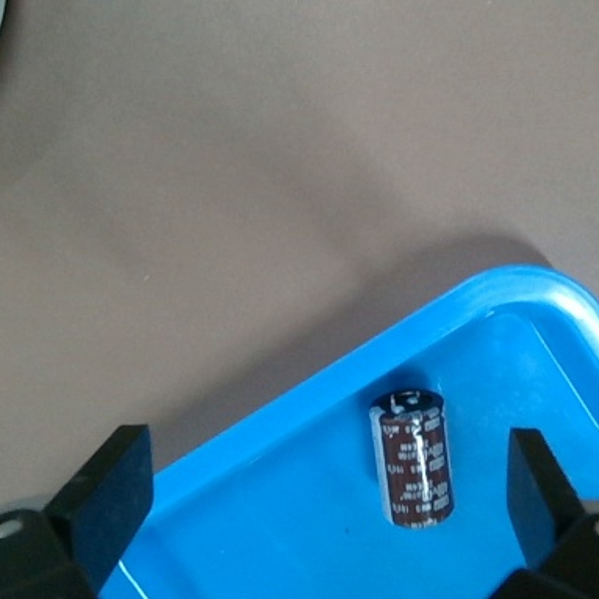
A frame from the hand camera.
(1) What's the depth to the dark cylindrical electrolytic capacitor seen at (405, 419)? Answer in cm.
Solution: Roughly 22.9 centimeters.
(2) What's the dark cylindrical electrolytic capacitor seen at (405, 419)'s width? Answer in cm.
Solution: It's about 2.8 centimeters across.
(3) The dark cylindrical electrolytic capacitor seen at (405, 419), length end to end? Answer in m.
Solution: My estimate is 0.051 meters.
